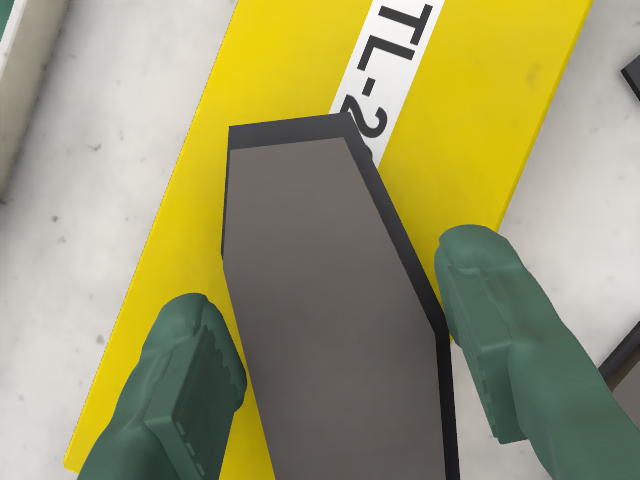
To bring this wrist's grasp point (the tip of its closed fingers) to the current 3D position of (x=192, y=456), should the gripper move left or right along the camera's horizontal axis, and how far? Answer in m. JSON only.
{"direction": "left", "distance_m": 0.027}

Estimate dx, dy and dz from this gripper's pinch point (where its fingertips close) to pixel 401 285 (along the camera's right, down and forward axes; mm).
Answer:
(14, -8, -7)

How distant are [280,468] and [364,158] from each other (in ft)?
0.245

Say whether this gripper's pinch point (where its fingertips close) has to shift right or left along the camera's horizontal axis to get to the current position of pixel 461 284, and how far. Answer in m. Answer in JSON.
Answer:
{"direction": "right", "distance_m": 0.024}

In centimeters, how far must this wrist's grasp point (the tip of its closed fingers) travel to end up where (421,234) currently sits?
5.1

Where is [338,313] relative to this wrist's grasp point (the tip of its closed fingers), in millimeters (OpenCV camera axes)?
(1, -2, -5)

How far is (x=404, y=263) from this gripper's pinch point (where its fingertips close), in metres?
0.021

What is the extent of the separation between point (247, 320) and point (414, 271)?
0.135 feet

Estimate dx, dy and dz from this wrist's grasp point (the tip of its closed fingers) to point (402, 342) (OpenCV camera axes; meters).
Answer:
(0.015, 0.004, -0.007)

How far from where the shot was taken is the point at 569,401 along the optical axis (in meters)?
0.081

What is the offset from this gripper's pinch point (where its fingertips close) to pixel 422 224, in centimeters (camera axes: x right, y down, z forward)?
(2.7, -2.3, 3.8)

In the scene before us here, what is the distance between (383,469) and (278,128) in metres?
0.083

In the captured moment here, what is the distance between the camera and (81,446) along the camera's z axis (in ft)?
0.612

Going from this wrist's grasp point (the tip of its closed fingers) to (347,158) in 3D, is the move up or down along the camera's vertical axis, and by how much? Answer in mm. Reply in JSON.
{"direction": "up", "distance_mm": 37}

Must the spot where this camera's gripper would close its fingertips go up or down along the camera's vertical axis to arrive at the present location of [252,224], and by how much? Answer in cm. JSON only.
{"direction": "up", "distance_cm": 2.2}

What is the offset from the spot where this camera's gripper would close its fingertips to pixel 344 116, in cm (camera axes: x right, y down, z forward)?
(0.2, -4.8, 0.6)

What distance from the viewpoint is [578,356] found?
0.285 feet

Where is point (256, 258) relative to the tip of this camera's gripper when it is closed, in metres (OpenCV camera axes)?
(-0.018, -0.014, -0.002)

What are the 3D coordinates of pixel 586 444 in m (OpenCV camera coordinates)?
(0.033, 0.026, 0.072)

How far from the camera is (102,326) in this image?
11.46 inches
